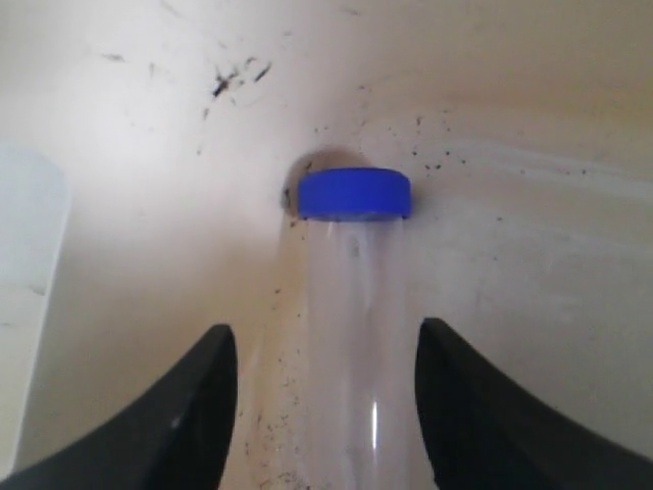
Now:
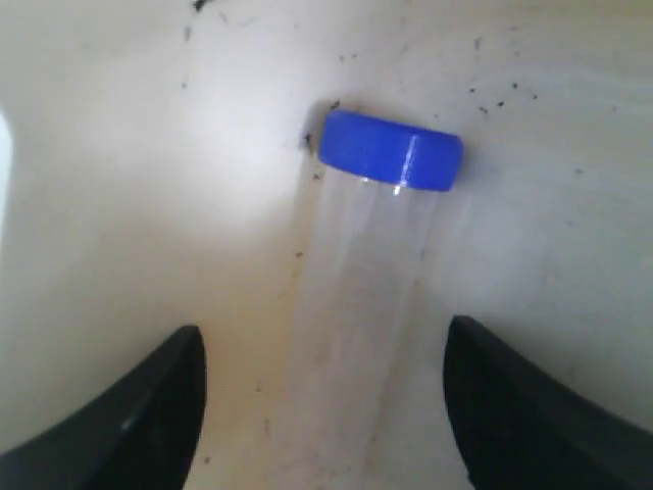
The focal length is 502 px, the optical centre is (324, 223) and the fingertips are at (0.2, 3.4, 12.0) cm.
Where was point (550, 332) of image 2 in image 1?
[488, 339]
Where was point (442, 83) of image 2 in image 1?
[392, 149]
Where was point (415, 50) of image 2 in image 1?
[371, 124]
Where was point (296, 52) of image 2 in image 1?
[282, 123]
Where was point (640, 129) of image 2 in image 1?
[540, 188]
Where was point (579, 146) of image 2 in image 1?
[499, 198]
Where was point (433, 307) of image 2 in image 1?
[404, 319]
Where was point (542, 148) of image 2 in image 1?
[474, 197]
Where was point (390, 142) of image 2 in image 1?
[363, 185]
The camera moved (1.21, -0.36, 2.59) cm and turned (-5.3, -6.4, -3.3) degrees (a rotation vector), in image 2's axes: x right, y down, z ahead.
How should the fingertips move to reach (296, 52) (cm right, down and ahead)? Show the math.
Match in image 1: (282, 123)
Lens distortion: small
With the camera's turn undone = (282, 123) rotated by (5.3, 6.4, 3.3) degrees = (345, 73)
Shift in x = 345 - 296 = 49 px
Pixels from centre = 345 - 324 = 21 px
Depth = (focal length * move right - pixels from centre * move ahead) / shift = (502 * 1.21 - 21 * 2.59) / 49 = (607.42 - 54.39) / 49 = 553.03 / 49 = 11.3 cm
Right of the camera = (x - centre x) * depth / focal length = (296 - 324) * 11.3 / 502 = -0.6 cm
Down from the camera = (y - centre y) * depth / focal length = (52 - 223) * 11.3 / 502 = -3.8 cm
Offset = (right, down, depth) - fingertips = (-0.6, -3.8, 11.3) - (0.2, 3.4, 12.0) = (-0.8, -7.2, -0.7) cm
Would closing now pinch that exact spot? no
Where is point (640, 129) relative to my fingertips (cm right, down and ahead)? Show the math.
Match in image 1: (540, 188)
Lens distortion: too large to triangulate
Depth by eye ≈ 10.0 cm
Right of the camera = (x - centre x) * depth / focal length = (640 - 324) * 10.0 / 502 = 6.3 cm
Down from the camera = (y - centre y) * depth / focal length = (129 - 223) * 10.0 / 502 = -1.9 cm
Offset = (right, down, depth) - fingertips = (6.3, -1.9, 10.0) - (0.2, 3.4, 12.0) = (6.1, -5.3, -2.0) cm
Would closing now pinch that exact spot? no
